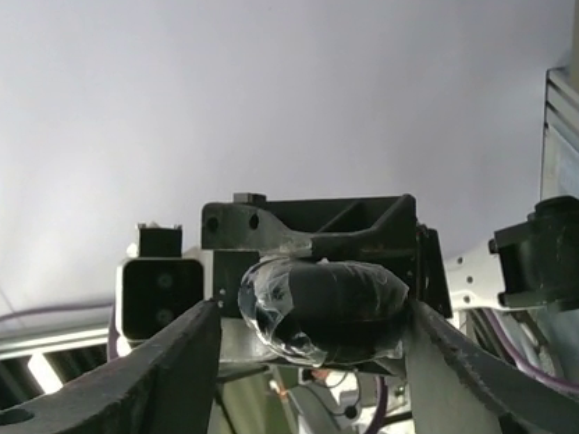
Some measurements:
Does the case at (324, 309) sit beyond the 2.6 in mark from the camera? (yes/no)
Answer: Yes.
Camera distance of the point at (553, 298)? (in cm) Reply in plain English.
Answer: The distance between the lens and the point at (553, 298) is 40.2 cm.
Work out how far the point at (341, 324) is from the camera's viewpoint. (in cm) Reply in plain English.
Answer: The depth of the point at (341, 324) is 12.5 cm.
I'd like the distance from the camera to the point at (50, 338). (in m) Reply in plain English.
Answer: Relative to the camera, the point at (50, 338) sits at a depth of 0.880 m.
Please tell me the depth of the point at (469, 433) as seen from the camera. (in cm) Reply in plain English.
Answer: The point at (469, 433) appears at a camera distance of 8.2 cm.
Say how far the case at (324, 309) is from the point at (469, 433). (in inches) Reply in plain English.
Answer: The point at (469, 433) lies at a distance from the case at (324, 309) of about 1.9 in.
